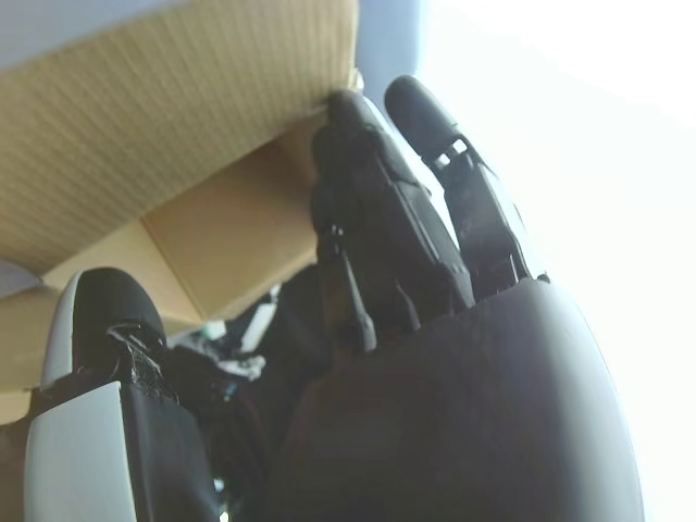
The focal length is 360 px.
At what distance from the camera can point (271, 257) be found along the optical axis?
1.081ft

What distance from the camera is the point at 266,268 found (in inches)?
12.84

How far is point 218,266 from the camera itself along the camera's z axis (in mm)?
318

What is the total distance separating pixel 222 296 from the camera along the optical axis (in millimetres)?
311

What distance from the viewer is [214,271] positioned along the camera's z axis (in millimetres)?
317

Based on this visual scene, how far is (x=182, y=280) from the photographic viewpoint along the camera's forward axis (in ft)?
1.015
